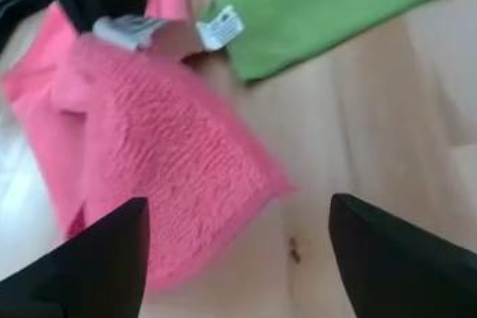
**Cropping away the half of the image without the part of the pink towel at [134, 134], which half would be kept, right or left?**
left

**Where, right or left, would the pink towel at [134, 134] be in a top-bottom flipped copy of the picture?**
left

